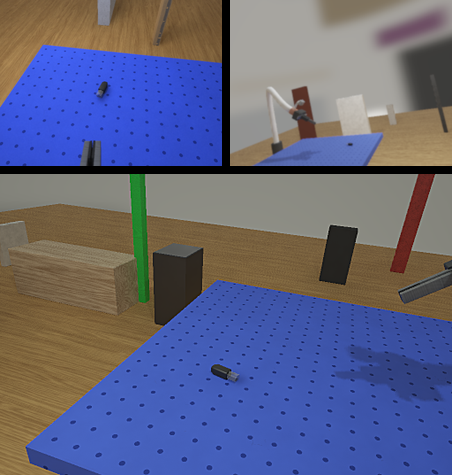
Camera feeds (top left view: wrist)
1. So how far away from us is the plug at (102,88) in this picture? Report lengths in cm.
Maybe 38.9 centimetres.
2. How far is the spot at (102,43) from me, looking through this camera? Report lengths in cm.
Looks like 171.9 centimetres.
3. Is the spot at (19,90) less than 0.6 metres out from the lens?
Yes
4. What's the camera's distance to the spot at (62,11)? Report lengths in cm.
217.7 centimetres from the camera.
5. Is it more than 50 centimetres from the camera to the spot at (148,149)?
No
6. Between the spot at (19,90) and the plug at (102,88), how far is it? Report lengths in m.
~0.194 metres
